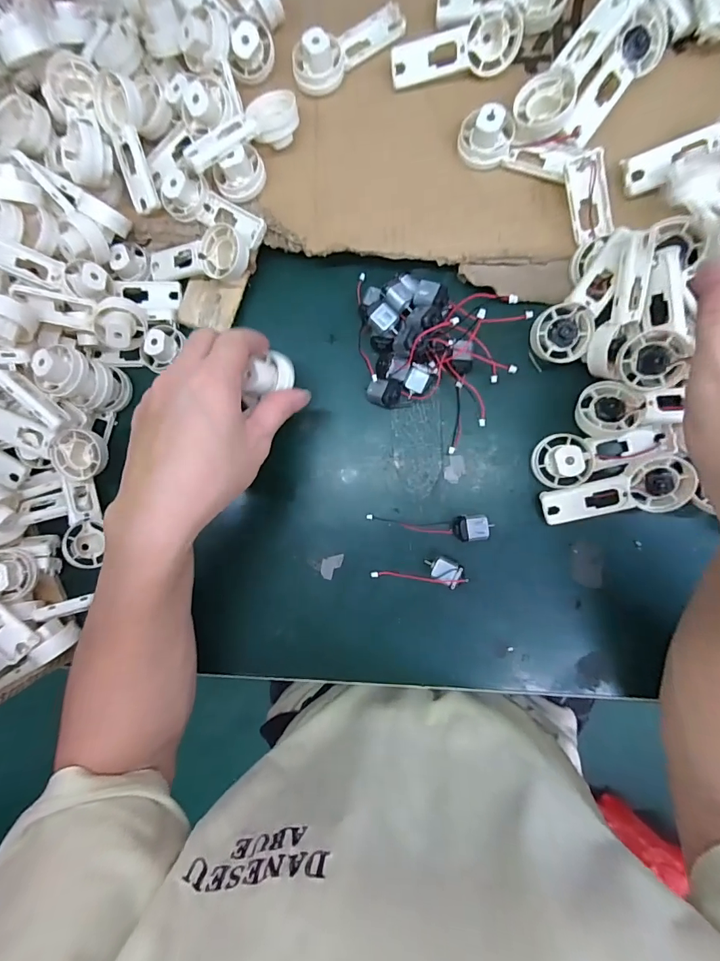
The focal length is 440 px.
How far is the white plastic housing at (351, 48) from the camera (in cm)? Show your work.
Opposite edges: (296, 85), (397, 4)
Physical size ≈ 9.9 cm
Size in pixels = √((397 − 296)² + (85 − 4)²) = 129 px
Distance = focal length × physical size / size in pixels = 440 × 9.9 / 129 = 33.8 cm
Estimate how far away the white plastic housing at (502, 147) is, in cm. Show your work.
Opposite edges: (461, 124), (565, 174)
Physical size ≈ 8.3 cm
Size in pixels = √((565 − 461)² + (174 − 124)²) = 115 px
Distance = focal length × physical size / size in pixels = 440 × 8.3 / 115 = 31.8 cm
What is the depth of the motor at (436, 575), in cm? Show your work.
Opposite edges: (371, 572), (460, 584)
Physical size ≈ 6.9 cm
Size in pixels = √((460 − 371)² + (584 − 572)²) = 90 px
Distance = focal length × physical size / size in pixels = 440 × 6.9 / 90 = 33.7 cm
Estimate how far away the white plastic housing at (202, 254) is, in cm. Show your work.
Opposite edges: (150, 255), (250, 255)
Physical size ≈ 8.2 cm
Size in pixels = 250 − 150 = 100 px
Distance = focal length × physical size / size in pixels = 440 × 8.2 / 100 = 36.1 cm
